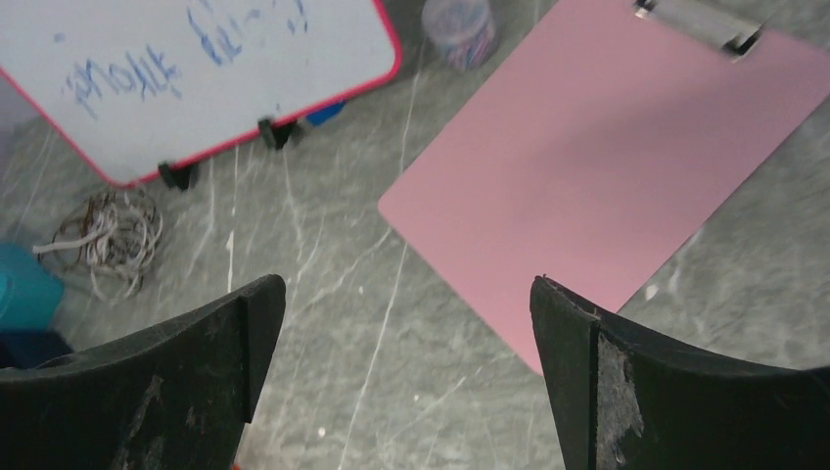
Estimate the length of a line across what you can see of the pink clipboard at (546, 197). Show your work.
Real size ≈ 27.8 cm
Opposite edges: (456, 290), (698, 42)
Size in the image = √((698 - 456)² + (290 - 42)²) = 347 px
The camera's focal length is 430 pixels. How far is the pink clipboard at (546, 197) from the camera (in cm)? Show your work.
Depth = focal length · real size / size in the image = 430 · 27.8 / 347 = 34.4 cm
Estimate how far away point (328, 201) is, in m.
0.43
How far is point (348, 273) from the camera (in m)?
0.41
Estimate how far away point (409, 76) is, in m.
0.43
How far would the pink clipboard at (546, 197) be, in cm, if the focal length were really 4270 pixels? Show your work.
Depth = focal length · real size / size in the image = 4270 · 27.8 / 347 = 342.1 cm
